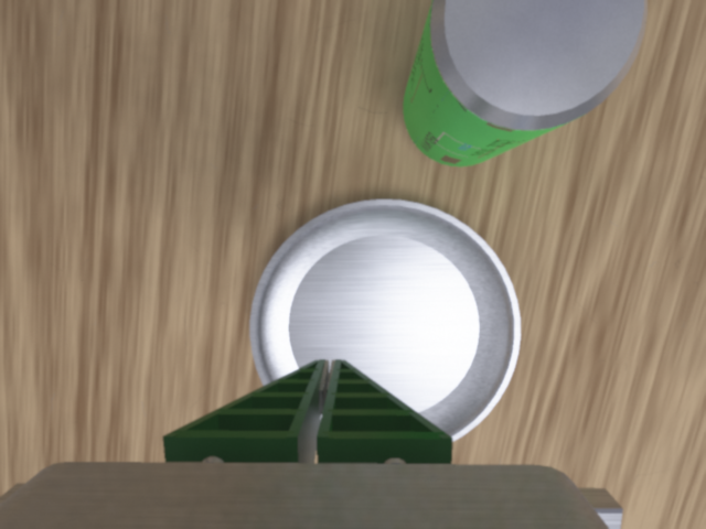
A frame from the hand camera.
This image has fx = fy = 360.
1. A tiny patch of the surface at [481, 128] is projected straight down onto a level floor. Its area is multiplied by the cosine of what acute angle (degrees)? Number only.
90
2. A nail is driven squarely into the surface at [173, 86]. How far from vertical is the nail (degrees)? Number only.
0
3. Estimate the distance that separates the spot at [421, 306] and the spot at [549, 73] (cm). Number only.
15.6
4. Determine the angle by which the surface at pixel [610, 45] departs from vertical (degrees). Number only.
90
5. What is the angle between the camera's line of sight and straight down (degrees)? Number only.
8
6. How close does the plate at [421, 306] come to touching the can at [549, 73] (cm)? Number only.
2.9
